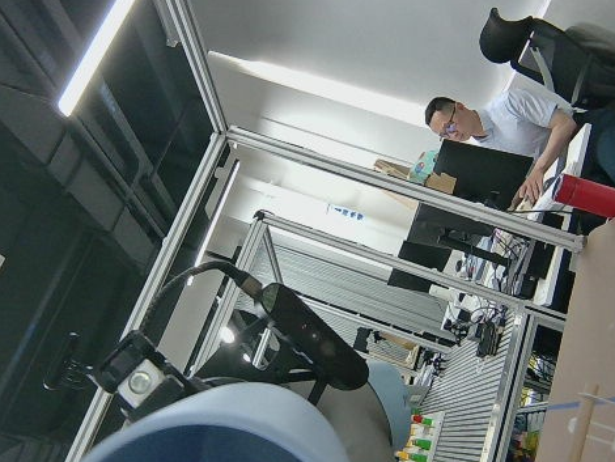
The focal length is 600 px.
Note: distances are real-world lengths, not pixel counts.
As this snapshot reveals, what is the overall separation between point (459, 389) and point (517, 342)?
2.439 ft

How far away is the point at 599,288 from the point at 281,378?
1.062 m

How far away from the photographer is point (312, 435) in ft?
0.532

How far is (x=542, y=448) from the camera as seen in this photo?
1.282 m

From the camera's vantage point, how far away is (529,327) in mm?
1923

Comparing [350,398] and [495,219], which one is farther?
[495,219]

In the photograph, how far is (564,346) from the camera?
136.6cm

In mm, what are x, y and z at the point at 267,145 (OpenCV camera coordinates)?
(-101, -216, 1526)

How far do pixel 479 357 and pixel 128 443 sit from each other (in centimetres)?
230.3

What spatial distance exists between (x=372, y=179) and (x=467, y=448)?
1.077 metres

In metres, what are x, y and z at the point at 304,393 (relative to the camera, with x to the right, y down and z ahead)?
(-0.002, 0.111, 0.413)

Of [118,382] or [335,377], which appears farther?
[335,377]

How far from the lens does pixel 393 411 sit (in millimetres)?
472

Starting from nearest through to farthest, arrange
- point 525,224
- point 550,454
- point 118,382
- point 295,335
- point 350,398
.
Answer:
point 118,382
point 295,335
point 350,398
point 550,454
point 525,224

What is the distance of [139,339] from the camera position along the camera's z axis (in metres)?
0.353

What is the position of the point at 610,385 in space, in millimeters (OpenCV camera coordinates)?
(533, 272, 1061)

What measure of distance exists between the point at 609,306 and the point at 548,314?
85.3cm

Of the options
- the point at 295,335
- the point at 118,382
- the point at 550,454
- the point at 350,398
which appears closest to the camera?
the point at 118,382

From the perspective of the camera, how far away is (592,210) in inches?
52.15

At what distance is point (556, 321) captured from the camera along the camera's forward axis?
1.991 meters

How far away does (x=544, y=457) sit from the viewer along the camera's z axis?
1.251 meters

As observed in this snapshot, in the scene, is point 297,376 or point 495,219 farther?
point 495,219

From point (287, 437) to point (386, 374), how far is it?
0.350m
